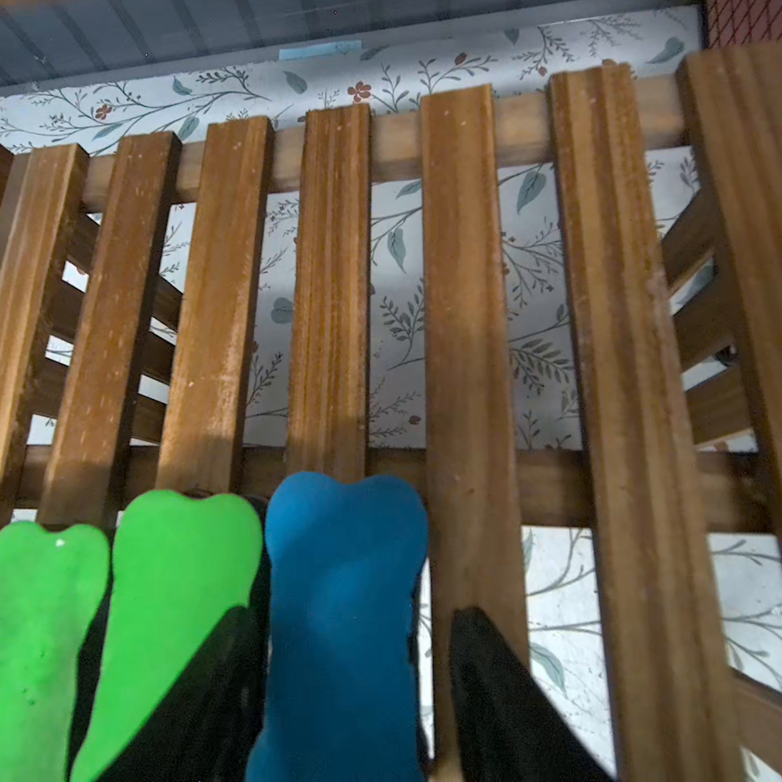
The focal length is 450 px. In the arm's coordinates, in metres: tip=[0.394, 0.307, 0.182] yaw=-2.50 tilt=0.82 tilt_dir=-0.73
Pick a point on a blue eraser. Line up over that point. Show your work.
Blue eraser: pixel (339, 607)
Going straight down, the gripper lands at: (361, 629)
Gap right in the image ≈ -0.005 m
Gap up in the image ≈ 0.004 m
Image right, in the arm's axes = (cos(yaw), sin(yaw)) = (cos(-2.50), sin(-2.50)) = (-0.801, -0.598)
Image up, in the arm's axes = (-sin(yaw), cos(yaw)) = (0.598, -0.801)
Move = gap right × image right + gap up × image up = -0.005 × (-0.801, -0.598) + 0.004 × (0.598, -0.801) = (0.006, 0.000) m
New position = tip + move = (0.394, 0.307) + (0.006, 0.000) = (0.400, 0.307) m
Distance to move = √(0.006² + 0.000²) = 0.006 m
Lined up already (within 0.02 m)? 0.006 < 0.02, so yes
